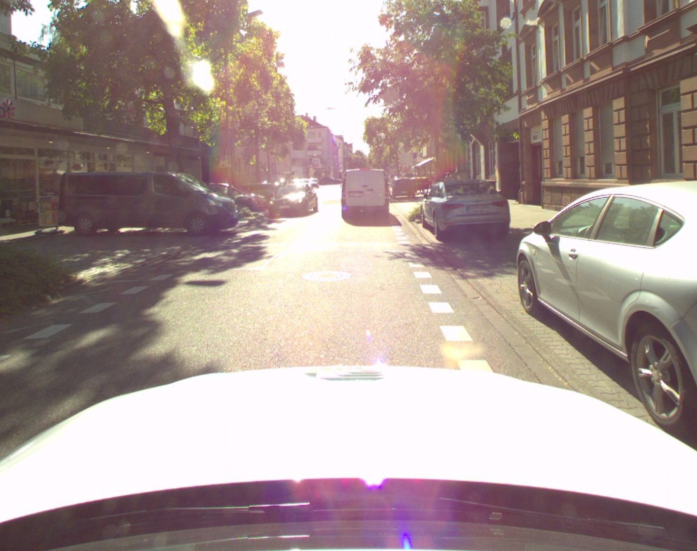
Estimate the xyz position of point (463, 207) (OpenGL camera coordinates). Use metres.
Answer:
(2.69, 1.60, -11.52)

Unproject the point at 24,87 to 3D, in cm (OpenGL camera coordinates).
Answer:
(-1362, 769, -1925)

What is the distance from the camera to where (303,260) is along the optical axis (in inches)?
368

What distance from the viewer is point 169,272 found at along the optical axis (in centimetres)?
882

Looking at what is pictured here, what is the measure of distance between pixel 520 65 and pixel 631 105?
9.86 meters

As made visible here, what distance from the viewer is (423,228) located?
1456cm

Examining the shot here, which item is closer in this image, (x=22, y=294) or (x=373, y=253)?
(x=22, y=294)

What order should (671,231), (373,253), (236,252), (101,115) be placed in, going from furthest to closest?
(101,115) → (236,252) → (373,253) → (671,231)

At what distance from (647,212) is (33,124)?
19.6 metres

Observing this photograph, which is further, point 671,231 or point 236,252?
point 236,252

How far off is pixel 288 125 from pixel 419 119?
1854cm

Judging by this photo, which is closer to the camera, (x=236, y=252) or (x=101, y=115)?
(x=236, y=252)

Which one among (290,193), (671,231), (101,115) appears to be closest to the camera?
(671,231)

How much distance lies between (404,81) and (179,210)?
7.99 meters

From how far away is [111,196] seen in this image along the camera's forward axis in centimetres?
1436

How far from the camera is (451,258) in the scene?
9441 mm

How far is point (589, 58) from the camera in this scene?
48.0ft

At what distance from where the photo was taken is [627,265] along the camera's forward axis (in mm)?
3442

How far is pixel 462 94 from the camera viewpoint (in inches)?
597

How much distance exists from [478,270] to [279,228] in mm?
9034

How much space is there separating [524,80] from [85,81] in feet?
59.4

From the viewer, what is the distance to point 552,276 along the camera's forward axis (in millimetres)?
4760

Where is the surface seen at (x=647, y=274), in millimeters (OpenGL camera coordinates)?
(1883, 21, -3206)
